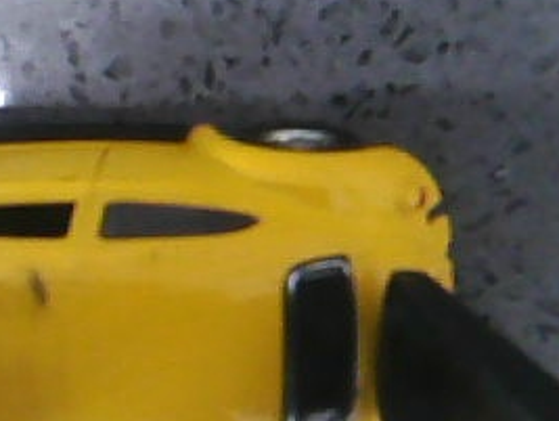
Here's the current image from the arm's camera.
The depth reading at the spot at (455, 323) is 10.5 centimeters.
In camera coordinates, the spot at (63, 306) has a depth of 10.9 centimeters.
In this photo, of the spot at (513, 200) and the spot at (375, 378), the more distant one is the spot at (513, 200).
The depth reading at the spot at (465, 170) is 15.2 centimeters.
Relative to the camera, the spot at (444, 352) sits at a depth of 10.0 centimeters.
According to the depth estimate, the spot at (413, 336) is 10.8 centimeters from the camera.
